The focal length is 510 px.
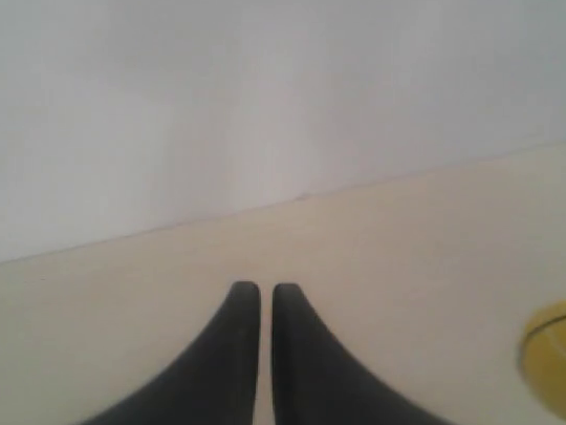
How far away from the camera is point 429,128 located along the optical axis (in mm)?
692

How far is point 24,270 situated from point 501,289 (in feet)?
1.58

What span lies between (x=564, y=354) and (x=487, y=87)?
378 millimetres

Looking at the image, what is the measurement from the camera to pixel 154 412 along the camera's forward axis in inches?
2.52

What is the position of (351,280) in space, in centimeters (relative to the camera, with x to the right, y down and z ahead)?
(7.0, 7.0, 53.1)

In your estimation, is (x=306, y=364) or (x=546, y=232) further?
(x=546, y=232)

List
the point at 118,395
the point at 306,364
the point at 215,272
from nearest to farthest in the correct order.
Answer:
the point at 306,364 < the point at 118,395 < the point at 215,272

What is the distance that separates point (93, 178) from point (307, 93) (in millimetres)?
243

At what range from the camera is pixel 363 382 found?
0.237 ft

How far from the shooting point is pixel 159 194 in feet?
1.82

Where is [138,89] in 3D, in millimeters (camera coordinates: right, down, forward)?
(-134, -114, 476)

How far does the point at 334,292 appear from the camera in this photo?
514 millimetres

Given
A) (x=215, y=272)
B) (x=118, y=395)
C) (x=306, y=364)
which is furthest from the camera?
(x=215, y=272)

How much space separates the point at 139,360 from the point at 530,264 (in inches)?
16.33

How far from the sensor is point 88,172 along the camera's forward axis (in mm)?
499

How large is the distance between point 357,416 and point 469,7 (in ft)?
2.08

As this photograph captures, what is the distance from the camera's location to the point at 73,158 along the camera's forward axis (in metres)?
0.48

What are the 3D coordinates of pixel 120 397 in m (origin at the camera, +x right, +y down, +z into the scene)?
(-0.124, 0.140, 0.396)

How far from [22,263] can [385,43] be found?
1.493ft

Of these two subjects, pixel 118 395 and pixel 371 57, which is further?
pixel 371 57

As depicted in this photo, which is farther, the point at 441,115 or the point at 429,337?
the point at 441,115

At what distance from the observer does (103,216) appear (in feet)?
1.76

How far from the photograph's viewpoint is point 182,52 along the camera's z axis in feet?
1.55
